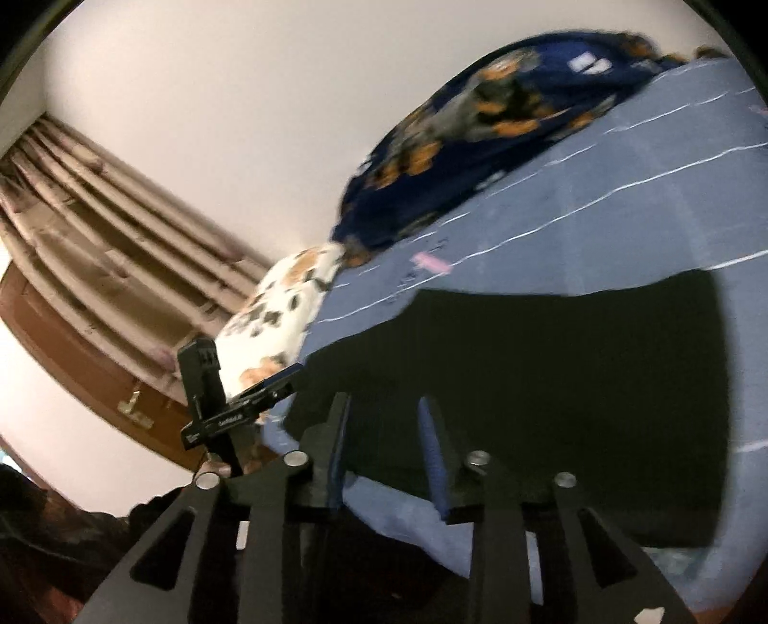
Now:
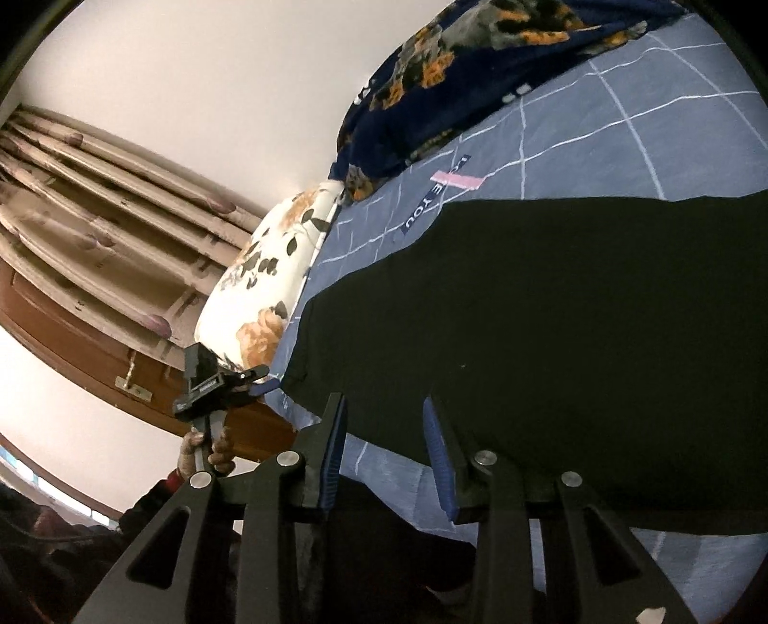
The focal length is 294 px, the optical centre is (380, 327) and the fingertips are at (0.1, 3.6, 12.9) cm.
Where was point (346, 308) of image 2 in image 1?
[338, 367]
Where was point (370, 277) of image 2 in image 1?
[360, 341]
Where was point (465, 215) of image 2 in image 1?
[432, 301]
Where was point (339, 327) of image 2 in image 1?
[332, 382]
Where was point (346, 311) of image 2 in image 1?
[338, 370]
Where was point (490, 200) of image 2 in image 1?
[451, 292]
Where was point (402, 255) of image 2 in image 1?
[386, 326]
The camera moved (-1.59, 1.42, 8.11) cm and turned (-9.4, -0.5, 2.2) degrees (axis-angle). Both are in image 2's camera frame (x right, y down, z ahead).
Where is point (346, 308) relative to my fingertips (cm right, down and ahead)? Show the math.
Same point in image 1: (338, 367)
Lens distortion: too large to triangulate
Depth ≈ 35.9 cm
Right of the camera = (x − centre x) × depth / focal length = (346 − 380) × 35.9 / 294 = -4.2 cm
Down from the camera = (y − centre y) × depth / focal length = (308 − 327) × 35.9 / 294 = -2.3 cm
Offset = (right, down, depth) − fingertips = (-4.2, -2.3, 35.9) − (0.1, 3.6, 12.9) = (-4.3, -5.9, 23.0) cm
Would closing now pinch that exact spot? no
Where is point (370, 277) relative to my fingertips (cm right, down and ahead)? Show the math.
Same point in image 1: (360, 341)
Lens distortion: too large to triangulate
Depth ≈ 34.4 cm
Right of the camera = (x − centre x) × depth / focal length = (370 − 380) × 34.4 / 294 = -1.2 cm
Down from the camera = (y − centre y) × depth / focal length = (277 − 327) × 34.4 / 294 = -5.9 cm
Offset = (right, down, depth) − fingertips = (-1.2, -5.9, 34.4) − (0.1, 3.6, 12.9) = (-1.3, -9.5, 21.5) cm
Would closing now pinch that exact spot? no
